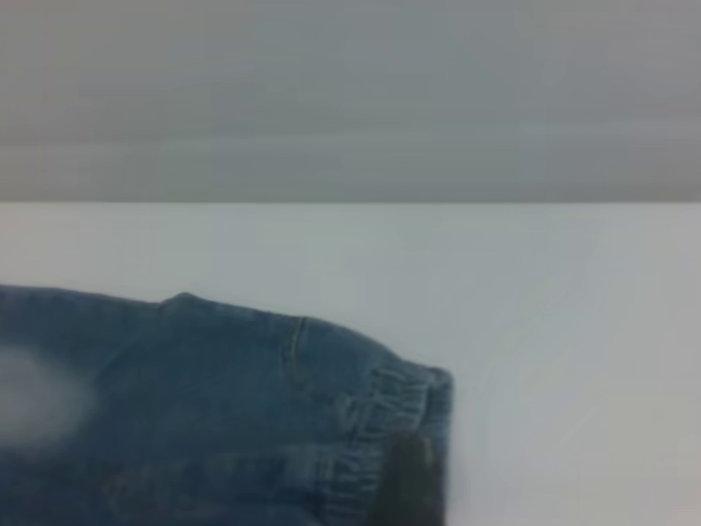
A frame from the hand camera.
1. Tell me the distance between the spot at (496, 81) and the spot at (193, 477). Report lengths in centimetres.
43.6
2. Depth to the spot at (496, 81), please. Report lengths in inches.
29.8
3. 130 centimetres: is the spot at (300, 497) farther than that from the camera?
No
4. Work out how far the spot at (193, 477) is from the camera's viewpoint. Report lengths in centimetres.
54.2
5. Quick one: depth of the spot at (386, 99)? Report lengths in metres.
0.776
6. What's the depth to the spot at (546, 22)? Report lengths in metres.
0.706
